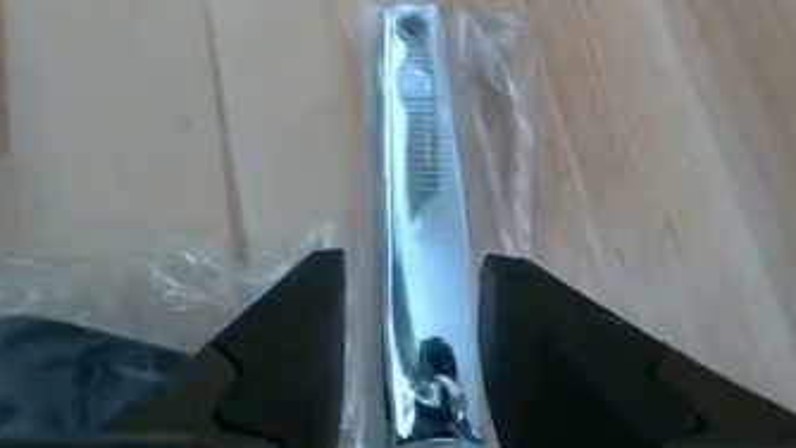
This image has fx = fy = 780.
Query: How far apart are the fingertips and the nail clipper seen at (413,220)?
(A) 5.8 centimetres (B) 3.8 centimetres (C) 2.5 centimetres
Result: (C) 2.5 centimetres
